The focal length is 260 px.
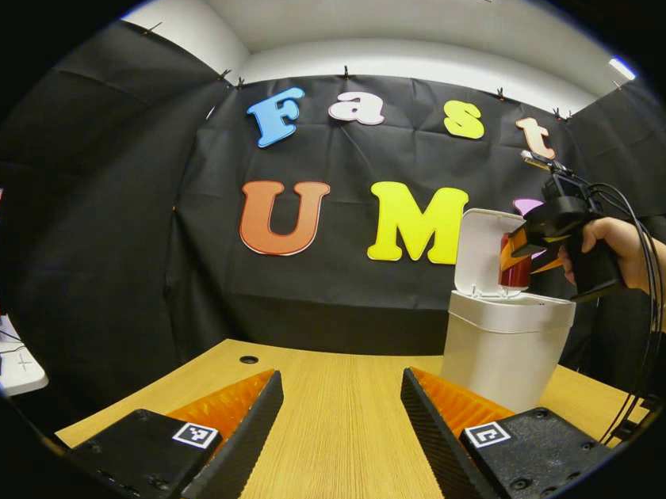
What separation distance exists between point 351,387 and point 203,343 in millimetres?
516

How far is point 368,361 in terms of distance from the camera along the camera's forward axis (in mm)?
622

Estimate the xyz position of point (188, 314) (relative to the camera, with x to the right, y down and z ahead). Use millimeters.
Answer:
(-475, 229, 703)

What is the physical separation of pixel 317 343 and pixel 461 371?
17.83 inches

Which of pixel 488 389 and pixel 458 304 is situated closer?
pixel 488 389

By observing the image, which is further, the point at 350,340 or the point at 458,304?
the point at 350,340

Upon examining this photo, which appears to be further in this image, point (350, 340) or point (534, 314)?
point (350, 340)

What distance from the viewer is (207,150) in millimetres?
794

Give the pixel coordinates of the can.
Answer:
(516,272)

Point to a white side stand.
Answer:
(13, 367)

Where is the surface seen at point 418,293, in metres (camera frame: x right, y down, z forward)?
(0.256, 0.148, 0.719)

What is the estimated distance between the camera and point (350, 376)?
52.1 cm

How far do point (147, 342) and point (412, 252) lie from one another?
0.896 m

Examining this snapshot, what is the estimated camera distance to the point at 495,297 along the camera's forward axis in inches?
16.39

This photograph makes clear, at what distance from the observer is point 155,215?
0.659 m

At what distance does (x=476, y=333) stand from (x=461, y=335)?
57 mm

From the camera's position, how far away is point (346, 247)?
75.1cm

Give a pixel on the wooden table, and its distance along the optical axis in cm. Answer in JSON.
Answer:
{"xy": [334, 422], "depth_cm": 33.0}

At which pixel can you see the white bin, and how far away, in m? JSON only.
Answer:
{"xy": [504, 351], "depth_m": 0.249}

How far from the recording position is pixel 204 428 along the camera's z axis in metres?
0.063

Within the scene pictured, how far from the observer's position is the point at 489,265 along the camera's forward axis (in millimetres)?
432
